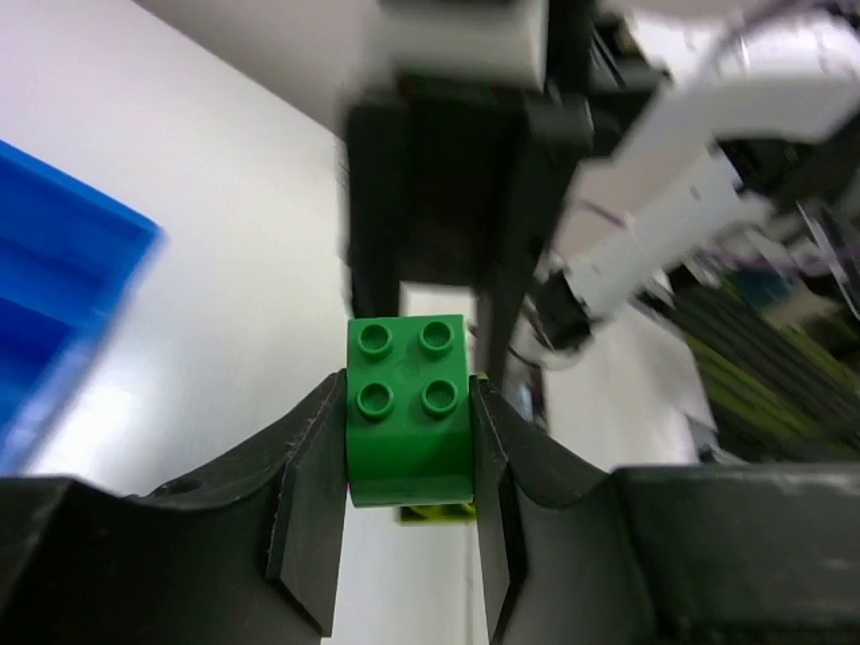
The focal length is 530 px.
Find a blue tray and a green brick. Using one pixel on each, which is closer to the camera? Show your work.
Blue tray: at (73, 245), depth ≈ 39.2 cm
Green brick: at (407, 375), depth ≈ 13.7 cm
Depths: 13.7 < 39.2
Closer: green brick
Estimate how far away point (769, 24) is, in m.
0.321
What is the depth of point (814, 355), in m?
5.080
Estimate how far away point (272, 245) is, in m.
0.556
